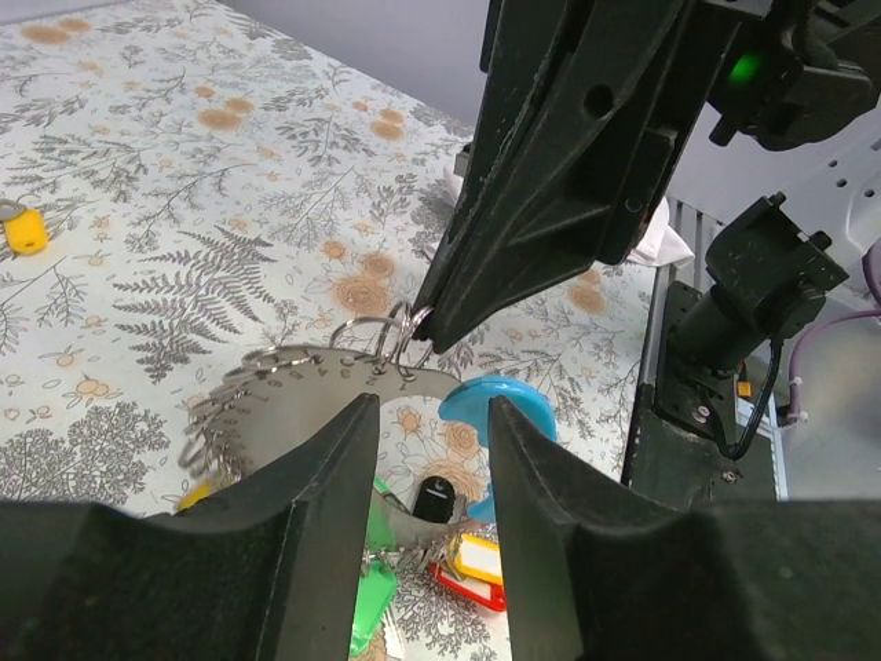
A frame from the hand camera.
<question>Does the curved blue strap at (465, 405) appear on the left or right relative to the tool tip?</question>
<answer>It's right for the curved blue strap at (465, 405).</answer>
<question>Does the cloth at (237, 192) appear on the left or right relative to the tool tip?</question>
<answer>It's left for the cloth at (237, 192).</answer>
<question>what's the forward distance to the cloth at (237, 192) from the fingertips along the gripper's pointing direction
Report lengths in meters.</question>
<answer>0.312 meters ahead.</answer>
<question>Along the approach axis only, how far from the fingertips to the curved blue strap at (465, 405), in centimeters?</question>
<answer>Estimated 0.7 centimeters.</answer>
